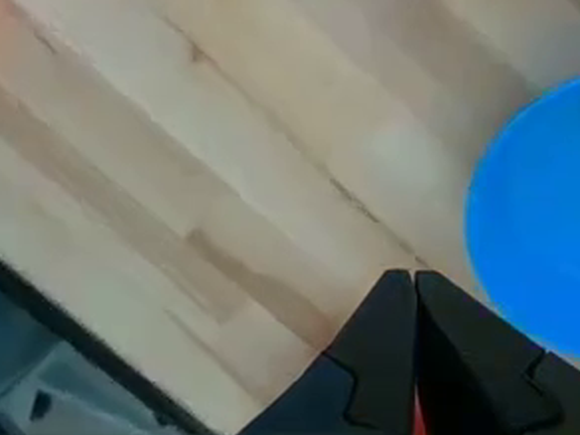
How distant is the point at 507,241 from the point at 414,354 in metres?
0.194

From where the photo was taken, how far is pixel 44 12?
0.313 meters

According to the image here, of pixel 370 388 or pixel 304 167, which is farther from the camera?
pixel 304 167

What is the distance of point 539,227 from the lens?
26.6 centimetres

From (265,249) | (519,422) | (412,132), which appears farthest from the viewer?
(265,249)

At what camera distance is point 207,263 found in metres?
0.345

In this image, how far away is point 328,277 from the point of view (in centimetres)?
32.5

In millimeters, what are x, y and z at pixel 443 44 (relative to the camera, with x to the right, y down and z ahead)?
(63, -71, 257)

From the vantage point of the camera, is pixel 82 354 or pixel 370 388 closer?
pixel 370 388

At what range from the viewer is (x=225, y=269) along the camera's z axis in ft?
1.126

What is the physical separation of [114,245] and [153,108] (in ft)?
0.282

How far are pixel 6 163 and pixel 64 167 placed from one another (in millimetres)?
35

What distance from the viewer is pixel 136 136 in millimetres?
326

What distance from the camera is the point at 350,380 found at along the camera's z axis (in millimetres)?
69

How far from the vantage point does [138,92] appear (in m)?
0.315

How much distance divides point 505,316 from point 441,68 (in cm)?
10.4

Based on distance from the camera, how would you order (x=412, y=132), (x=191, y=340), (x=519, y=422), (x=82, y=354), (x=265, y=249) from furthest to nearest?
(x=82, y=354) → (x=191, y=340) → (x=265, y=249) → (x=412, y=132) → (x=519, y=422)

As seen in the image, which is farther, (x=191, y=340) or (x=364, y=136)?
(x=191, y=340)

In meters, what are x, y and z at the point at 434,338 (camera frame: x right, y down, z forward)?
(0.019, 0.016, 0.086)

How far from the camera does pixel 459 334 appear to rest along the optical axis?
80mm

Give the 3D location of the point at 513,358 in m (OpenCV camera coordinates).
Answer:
(0.026, 0.016, 0.072)

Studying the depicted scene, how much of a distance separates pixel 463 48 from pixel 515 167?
53 mm

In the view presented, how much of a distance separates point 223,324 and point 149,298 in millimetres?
44
